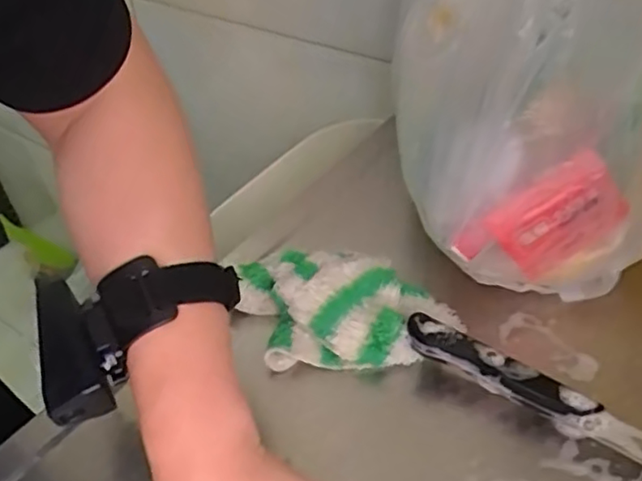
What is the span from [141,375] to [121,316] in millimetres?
30

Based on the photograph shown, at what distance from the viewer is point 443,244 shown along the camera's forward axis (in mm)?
392

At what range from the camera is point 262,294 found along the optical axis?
42.5cm

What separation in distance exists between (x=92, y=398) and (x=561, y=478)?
0.240 m

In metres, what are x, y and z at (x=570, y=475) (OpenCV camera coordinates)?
(0.128, 0.121, 0.328)

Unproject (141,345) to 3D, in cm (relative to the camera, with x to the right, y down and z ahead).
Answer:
(-8.5, 5.0, 30.1)

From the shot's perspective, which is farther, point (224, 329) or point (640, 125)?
point (640, 125)

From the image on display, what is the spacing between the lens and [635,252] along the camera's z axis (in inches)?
15.75

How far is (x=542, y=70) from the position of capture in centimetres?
32.4

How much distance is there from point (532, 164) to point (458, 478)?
173 mm

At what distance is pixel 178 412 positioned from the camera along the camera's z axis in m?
0.298

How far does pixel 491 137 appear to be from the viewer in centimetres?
35.1

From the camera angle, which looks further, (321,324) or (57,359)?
(321,324)

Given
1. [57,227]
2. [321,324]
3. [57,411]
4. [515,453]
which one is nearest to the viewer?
[57,411]

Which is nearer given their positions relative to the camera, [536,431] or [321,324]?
[536,431]

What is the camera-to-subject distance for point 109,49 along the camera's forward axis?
313 millimetres

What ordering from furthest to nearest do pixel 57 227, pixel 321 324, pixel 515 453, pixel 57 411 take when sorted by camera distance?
pixel 57 227 > pixel 321 324 > pixel 515 453 > pixel 57 411

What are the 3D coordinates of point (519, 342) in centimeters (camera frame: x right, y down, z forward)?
(12.3, 6.4, 39.6)

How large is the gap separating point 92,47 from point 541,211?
10.12 inches

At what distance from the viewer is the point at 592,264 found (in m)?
0.391

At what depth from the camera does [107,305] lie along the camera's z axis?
12.39 inches

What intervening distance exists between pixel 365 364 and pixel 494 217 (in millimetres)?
116

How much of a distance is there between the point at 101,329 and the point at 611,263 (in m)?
0.302
